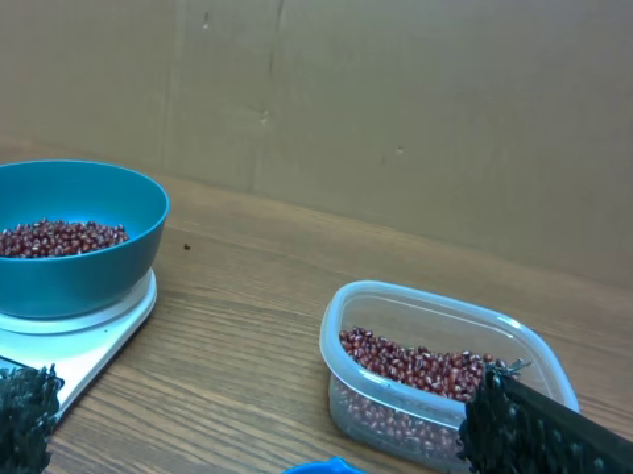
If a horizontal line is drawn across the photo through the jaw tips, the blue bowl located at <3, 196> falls above it.
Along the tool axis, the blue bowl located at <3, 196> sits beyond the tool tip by 26.7 cm.
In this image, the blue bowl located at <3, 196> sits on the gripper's left.
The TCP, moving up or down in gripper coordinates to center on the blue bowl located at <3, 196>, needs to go 4.9 cm down.
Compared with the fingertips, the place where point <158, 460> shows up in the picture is lower.
